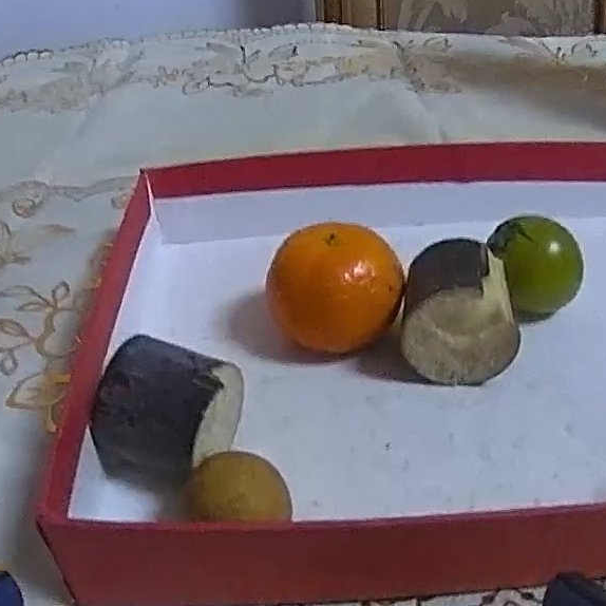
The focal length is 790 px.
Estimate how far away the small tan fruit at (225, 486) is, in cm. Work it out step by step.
Actual size: about 2.4 cm
Opposite edges: (186, 486), (286, 486)
Apparent size = 286 - 186 = 100 px
Distance = focal length * actual size / apparent size = 790 * 2.4 / 100 = 19.0 cm
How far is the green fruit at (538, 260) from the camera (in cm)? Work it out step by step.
Actual size: about 3.3 cm
Opposite edges: (520, 216), (559, 309)
Apparent size = sqrt((559 - 520)^2 + (309 - 216)^2) = 101 px
Distance = focal length * actual size / apparent size = 790 * 3.3 / 101 = 25.8 cm
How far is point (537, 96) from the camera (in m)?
0.46
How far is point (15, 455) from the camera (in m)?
0.23
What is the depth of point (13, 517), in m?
0.21
